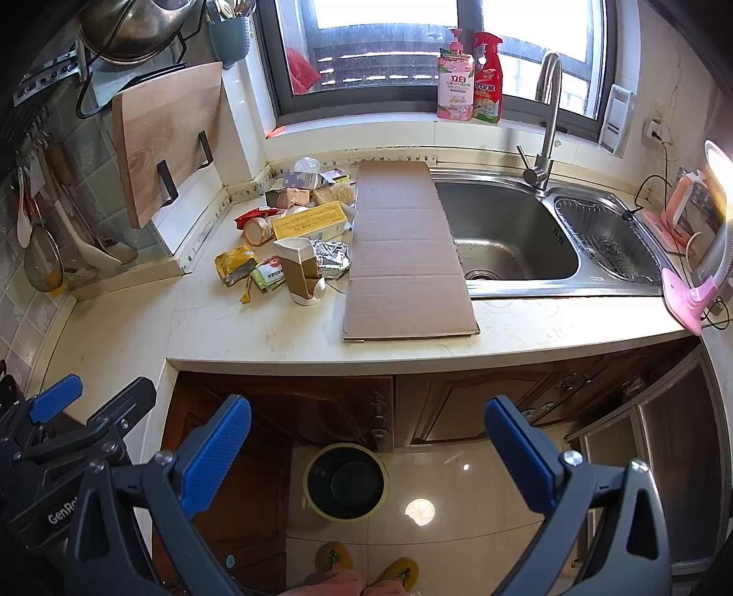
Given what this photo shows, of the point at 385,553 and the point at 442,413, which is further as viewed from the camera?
the point at 385,553

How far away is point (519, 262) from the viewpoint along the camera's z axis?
0.664m

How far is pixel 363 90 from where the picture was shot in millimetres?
609

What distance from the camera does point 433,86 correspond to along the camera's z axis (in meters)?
0.593

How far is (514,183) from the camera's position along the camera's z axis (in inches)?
22.92

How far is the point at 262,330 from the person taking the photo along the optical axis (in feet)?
1.195

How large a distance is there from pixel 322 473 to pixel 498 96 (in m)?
1.224

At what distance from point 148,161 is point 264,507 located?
2.820ft

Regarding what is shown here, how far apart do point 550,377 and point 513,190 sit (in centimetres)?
45.0

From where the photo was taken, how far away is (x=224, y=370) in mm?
356

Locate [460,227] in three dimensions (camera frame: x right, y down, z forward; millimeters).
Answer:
(249, -234, 699)

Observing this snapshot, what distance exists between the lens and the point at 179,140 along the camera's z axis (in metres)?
0.337

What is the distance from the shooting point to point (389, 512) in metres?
0.804

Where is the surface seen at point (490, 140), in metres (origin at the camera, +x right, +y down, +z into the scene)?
(0.324, -0.461, 0.584)

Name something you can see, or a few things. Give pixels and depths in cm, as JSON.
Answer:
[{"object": "bin", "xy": [346, 486], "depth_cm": 86.3}]

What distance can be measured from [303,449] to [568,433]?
1.077 metres

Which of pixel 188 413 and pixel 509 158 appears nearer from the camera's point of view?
pixel 188 413

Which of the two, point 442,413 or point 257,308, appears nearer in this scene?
point 257,308
